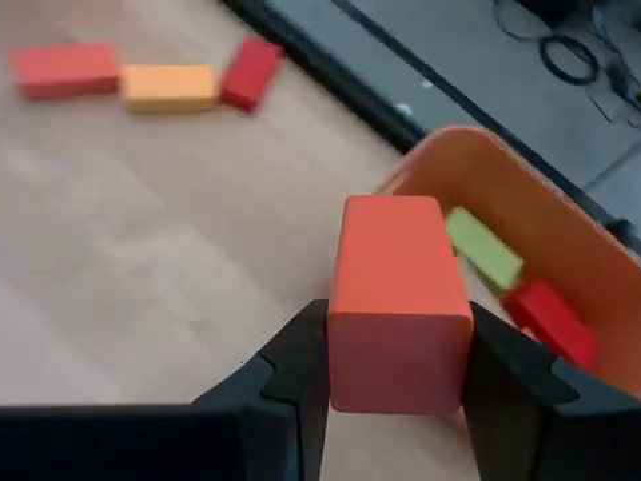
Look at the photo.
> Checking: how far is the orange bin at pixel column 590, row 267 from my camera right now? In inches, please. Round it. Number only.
12
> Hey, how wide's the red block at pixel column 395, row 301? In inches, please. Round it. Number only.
1
